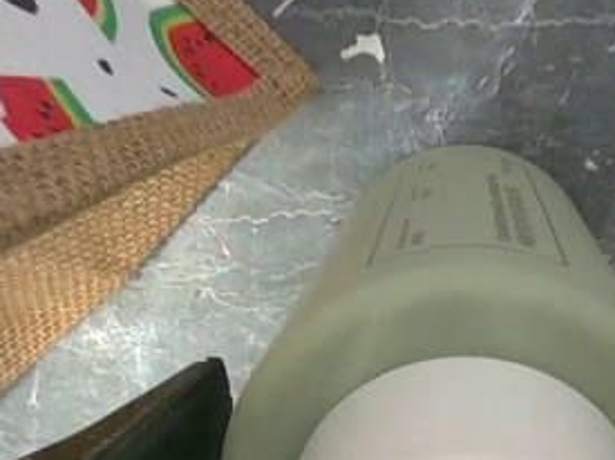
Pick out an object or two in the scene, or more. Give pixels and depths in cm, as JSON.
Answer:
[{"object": "pale green bottle", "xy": [466, 291], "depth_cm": 11.0}]

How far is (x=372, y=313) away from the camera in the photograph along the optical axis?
0.112 m

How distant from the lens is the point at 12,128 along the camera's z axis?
0.410 ft

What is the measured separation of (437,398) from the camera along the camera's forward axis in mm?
97

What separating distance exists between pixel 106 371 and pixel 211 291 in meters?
0.040

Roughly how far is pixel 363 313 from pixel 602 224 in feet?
0.438

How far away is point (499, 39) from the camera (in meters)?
0.219

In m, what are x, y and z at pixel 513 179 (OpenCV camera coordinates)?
(0.043, -0.011, 0.179)

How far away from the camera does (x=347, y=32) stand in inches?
8.86

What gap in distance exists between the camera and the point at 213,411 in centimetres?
14.3

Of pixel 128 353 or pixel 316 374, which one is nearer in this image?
pixel 316 374

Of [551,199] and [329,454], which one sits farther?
[551,199]

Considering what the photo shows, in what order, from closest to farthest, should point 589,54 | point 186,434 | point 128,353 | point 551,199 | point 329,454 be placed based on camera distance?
point 329,454
point 186,434
point 551,199
point 589,54
point 128,353

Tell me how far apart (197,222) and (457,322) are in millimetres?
142

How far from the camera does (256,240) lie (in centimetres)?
24.1

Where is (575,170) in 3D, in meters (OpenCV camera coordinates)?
(0.070, -0.016, 0.222)

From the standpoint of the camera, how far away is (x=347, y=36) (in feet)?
0.739
